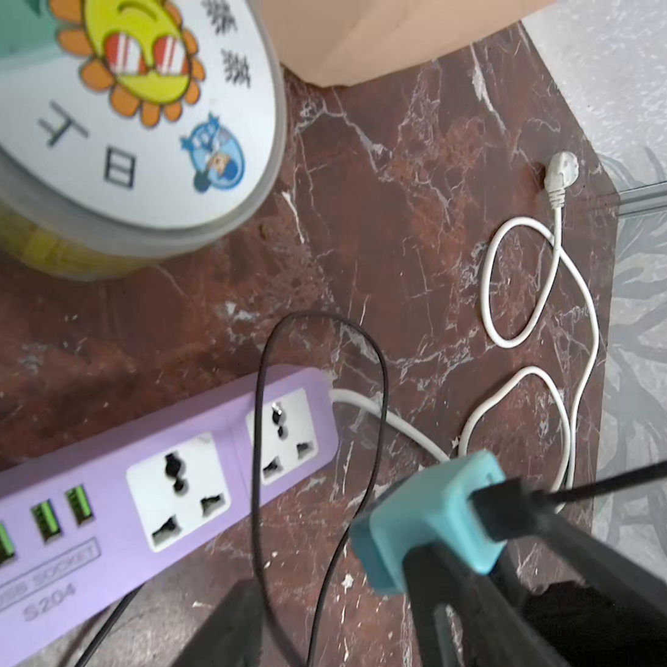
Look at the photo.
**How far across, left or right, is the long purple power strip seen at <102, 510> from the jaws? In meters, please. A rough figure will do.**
left 0.09 m

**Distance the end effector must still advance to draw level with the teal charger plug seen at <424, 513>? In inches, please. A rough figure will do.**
1 in

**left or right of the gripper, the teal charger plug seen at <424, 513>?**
right

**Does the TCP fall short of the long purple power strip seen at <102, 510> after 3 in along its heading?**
no

